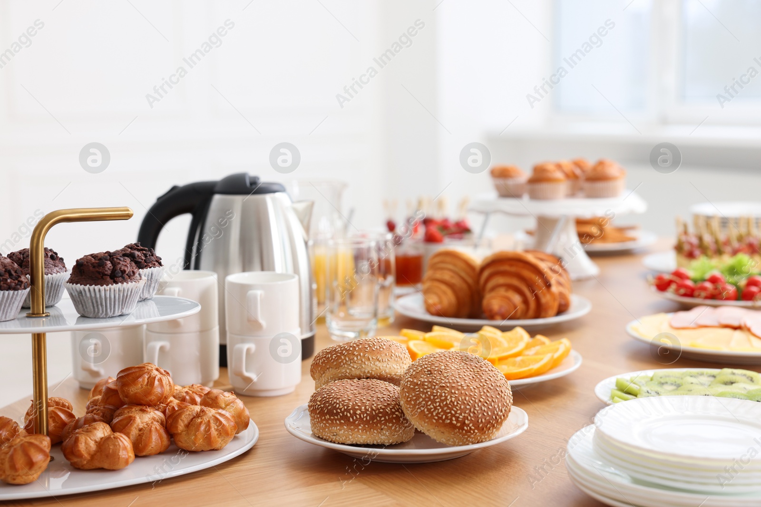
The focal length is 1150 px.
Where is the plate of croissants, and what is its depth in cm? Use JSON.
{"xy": [494, 291], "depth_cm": 142.8}
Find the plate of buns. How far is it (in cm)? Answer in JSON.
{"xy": [404, 404], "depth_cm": 99.5}
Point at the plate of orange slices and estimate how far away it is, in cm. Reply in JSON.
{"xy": [500, 351], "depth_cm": 121.5}
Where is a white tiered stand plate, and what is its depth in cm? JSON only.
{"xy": [565, 220], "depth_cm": 177.8}
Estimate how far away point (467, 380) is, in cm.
100.2
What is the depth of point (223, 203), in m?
1.281
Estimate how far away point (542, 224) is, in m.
1.789
